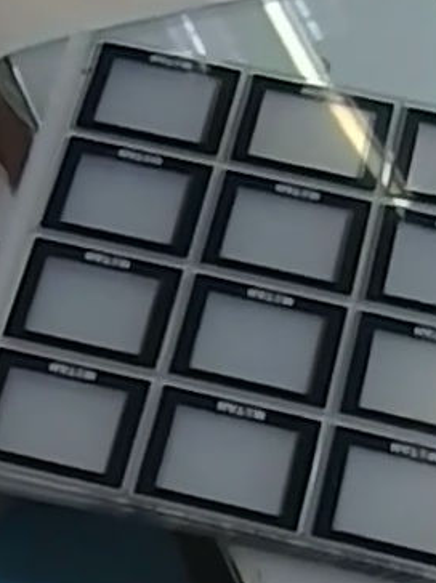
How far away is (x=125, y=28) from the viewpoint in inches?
26.74

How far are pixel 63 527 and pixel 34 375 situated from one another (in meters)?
0.80

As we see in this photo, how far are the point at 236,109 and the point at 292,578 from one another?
273 mm

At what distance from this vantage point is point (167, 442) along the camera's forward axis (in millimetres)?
520

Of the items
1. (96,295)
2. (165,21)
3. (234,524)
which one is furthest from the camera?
(165,21)

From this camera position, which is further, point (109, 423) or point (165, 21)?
point (165, 21)

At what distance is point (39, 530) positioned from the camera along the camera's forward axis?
1288 millimetres

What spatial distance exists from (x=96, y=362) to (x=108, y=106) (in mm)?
161

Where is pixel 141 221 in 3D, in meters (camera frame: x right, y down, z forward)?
(-0.043, -0.038, 0.570)

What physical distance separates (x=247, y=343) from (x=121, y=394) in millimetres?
74

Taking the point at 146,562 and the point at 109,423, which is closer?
the point at 109,423

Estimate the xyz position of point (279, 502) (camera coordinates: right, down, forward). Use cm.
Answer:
(3.2, 10.7, 50.5)

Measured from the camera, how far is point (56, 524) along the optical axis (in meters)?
1.29

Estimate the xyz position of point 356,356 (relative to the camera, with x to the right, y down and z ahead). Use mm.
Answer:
(75, 35, 542)

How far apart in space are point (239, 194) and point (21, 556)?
847 mm

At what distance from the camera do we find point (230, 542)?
53.0 cm

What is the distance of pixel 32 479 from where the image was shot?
20.46 inches

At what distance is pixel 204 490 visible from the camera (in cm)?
50.7

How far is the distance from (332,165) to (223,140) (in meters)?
0.07

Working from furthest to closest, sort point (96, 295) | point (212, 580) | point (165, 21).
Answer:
point (212, 580) → point (165, 21) → point (96, 295)

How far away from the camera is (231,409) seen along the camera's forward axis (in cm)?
52.9

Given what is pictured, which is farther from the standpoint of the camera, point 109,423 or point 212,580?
point 212,580

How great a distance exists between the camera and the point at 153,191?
58.4 cm
